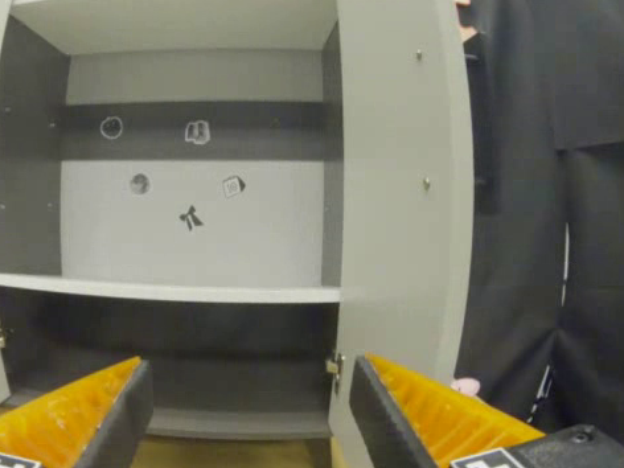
Prompt: Tell me the distance between the spot at (418, 143) and the spot at (403, 274).
a. 105 mm
b. 170 mm
c. 64 mm
d. 39 mm
Response: a.

Prompt: Distance of the spot at (403, 274) from the lens?
a. 153 mm
b. 301 mm
Response: b.

Prompt: Out of the spot at (472, 462) and the spot at (200, 384), which one is the farther away?
a. the spot at (200, 384)
b. the spot at (472, 462)
Response: a.

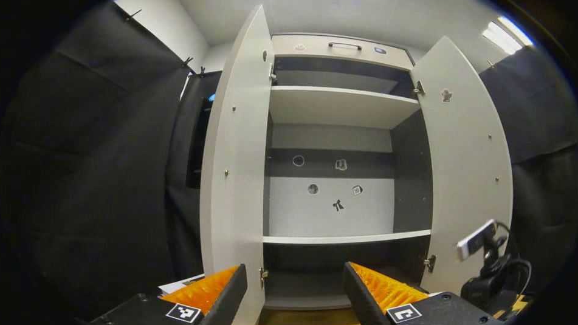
Prompt: Tell me the distance between the spot at (324, 154) and the spot at (394, 53).
a. 541 mm
b. 827 mm
Response: a.

Prompt: Distance of the spot at (161, 206) from the lens?
a. 405 mm
b. 1379 mm
c. 747 mm
d. 219 mm
Response: c.

Prompt: Out of the spot at (238, 132) and the spot at (324, 154), which one is the farther away?
a. the spot at (324, 154)
b. the spot at (238, 132)
Response: a.

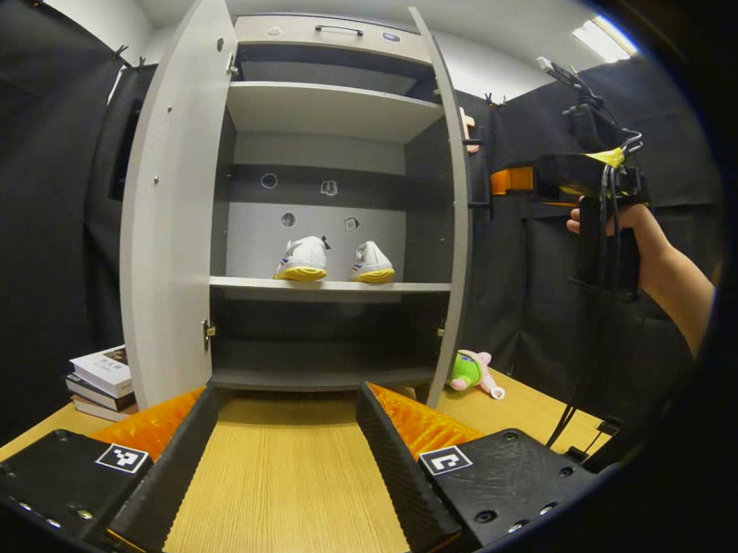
Prompt: Tell me the distance between the spot at (528, 294) and the spot at (171, 333).
a. 2057 mm
b. 1416 mm
c. 2988 mm
Response: b.

Prompt: Distance of the spot at (137, 376) from the lens?
a. 110 mm
b. 31 mm
c. 206 mm
d. 59 mm
Response: c.

Prompt: Out of the spot at (171, 333) and the spot at (528, 294), which one is the farther away?
a. the spot at (528, 294)
b. the spot at (171, 333)
Response: a.

